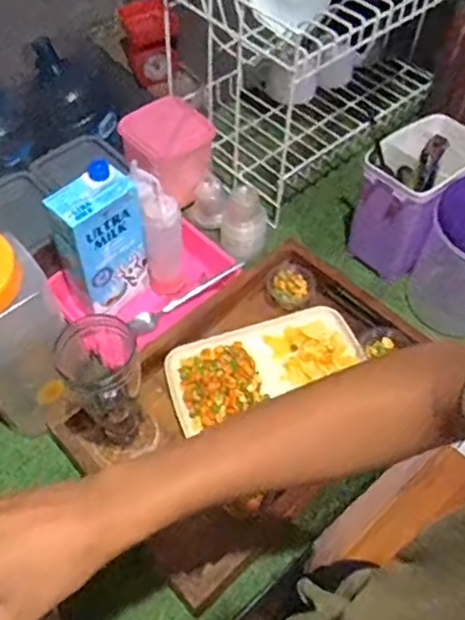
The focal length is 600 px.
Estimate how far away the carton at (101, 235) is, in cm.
74.6
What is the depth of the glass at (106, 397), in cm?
63.5
